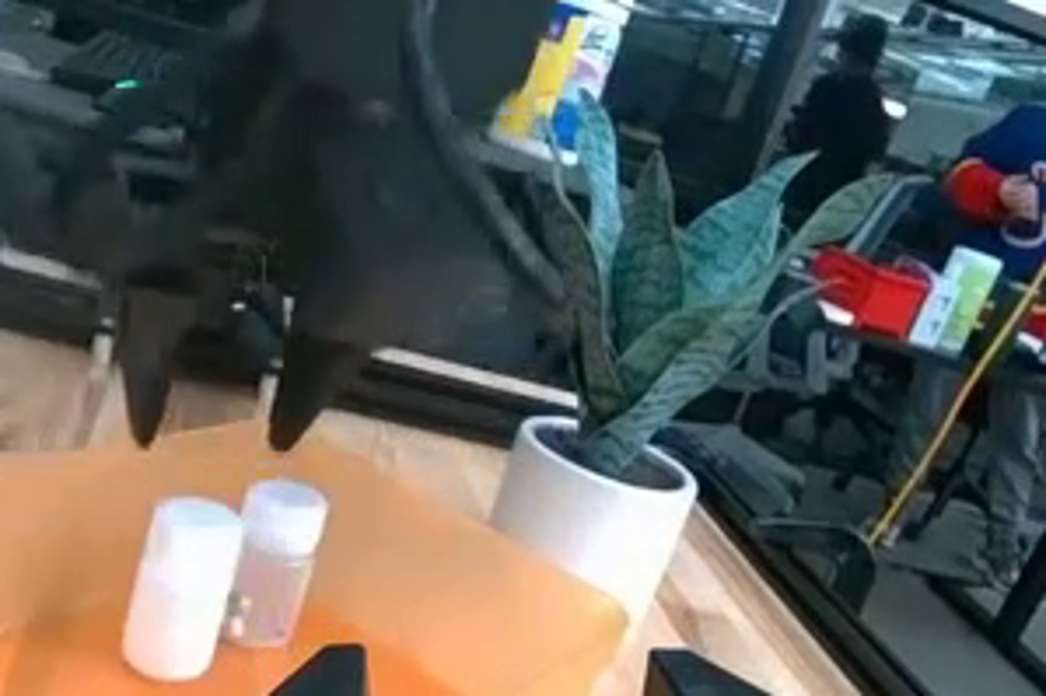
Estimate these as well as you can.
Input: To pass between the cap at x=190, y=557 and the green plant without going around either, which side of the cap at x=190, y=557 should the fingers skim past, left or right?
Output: right
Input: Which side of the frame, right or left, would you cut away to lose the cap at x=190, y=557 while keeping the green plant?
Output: left
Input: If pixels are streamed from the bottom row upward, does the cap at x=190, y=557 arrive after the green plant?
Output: no
